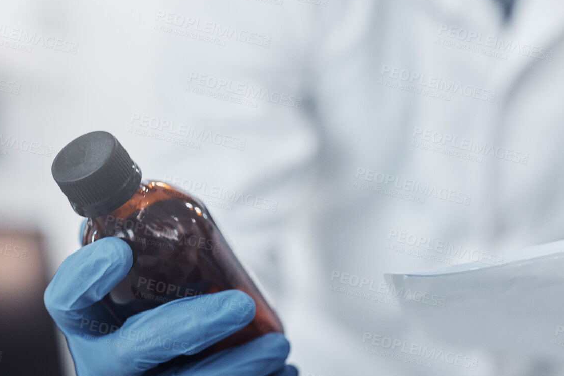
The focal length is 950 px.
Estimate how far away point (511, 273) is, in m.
0.412
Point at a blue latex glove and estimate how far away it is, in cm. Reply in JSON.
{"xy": [161, 343], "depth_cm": 48.4}
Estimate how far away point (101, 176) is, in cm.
42.9
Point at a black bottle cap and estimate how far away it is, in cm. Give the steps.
Location: (96, 173)
Edges: (62, 147), (128, 199)
Span in the image = √((128 − 62)² + (199 − 147)²) = 84 px
True span ≈ 3.8 cm
Distance = focal length × true span ÷ span in the image = 950 × 3.8 ÷ 84 = 43.0 cm
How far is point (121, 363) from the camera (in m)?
0.507
